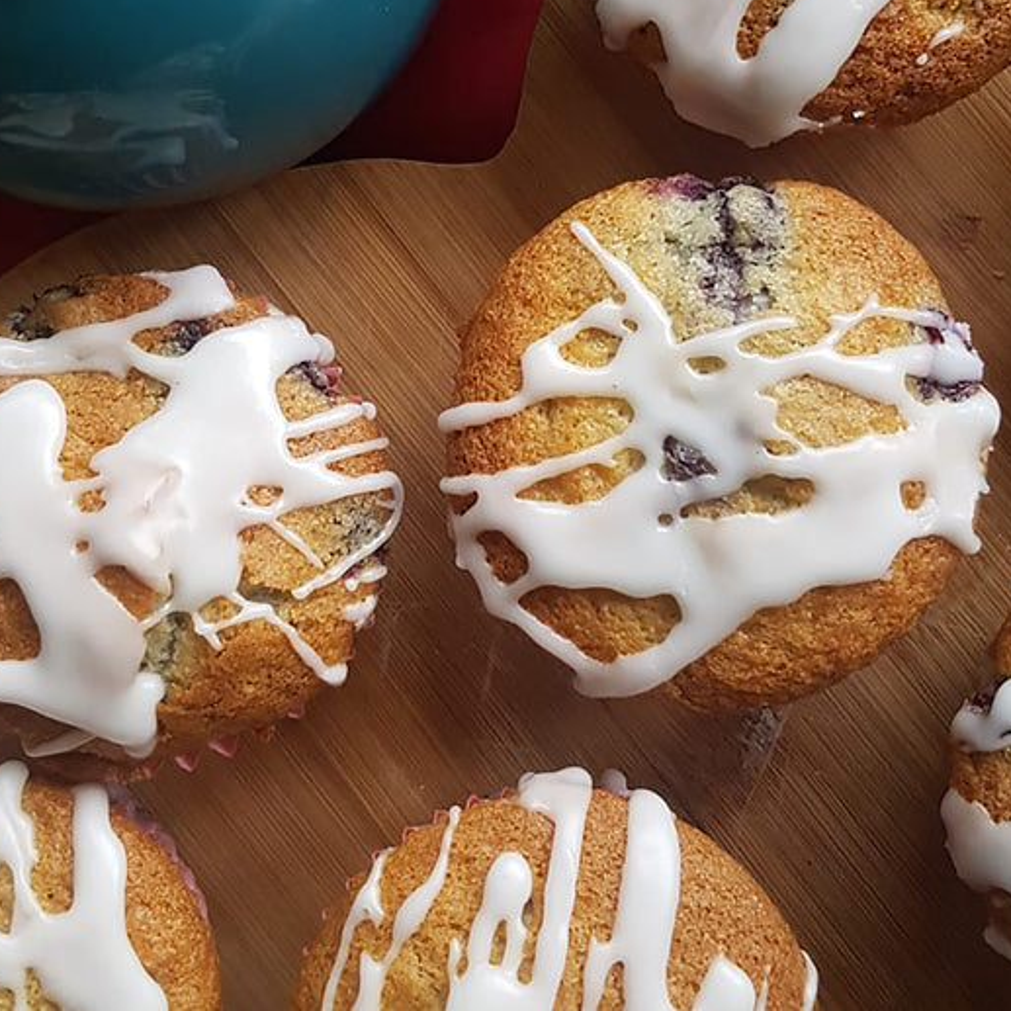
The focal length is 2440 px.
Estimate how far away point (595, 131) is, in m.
0.356
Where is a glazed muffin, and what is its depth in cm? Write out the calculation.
Location: (716, 439)
Edges: (454, 532), (970, 349)
Size in the image = √((970 − 454)² + (532 − 349)²) = 547 px
Physical size ≈ 7.3 cm
Depth = focal length × physical size ÷ size in the image = 2440 × 7.3 ÷ 547 = 32.6 cm
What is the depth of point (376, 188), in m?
0.358
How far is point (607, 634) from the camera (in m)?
0.328
